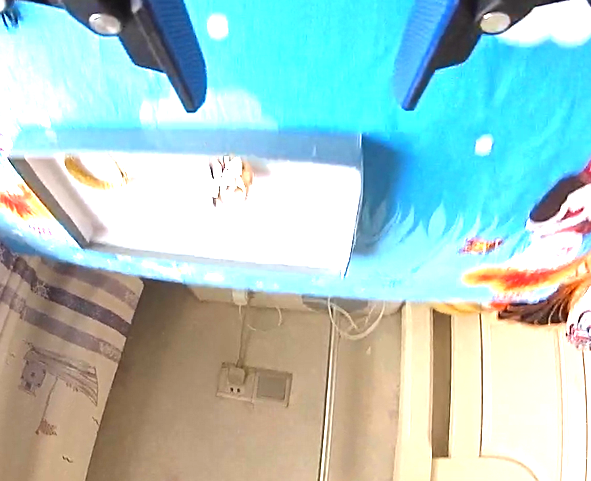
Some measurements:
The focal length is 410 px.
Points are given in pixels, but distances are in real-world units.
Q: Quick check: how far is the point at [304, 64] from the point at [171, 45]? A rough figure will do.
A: It comes to 16 centimetres.
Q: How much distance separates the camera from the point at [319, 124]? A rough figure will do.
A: Roughly 27 centimetres from the viewpoint.
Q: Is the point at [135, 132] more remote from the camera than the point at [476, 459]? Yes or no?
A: No
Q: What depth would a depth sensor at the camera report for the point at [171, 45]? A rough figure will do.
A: It's roughly 8 centimetres from the lens.
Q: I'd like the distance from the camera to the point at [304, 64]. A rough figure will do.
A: The point at [304, 64] sits about 22 centimetres away.
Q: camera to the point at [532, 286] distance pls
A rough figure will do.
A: Its depth is about 44 centimetres.
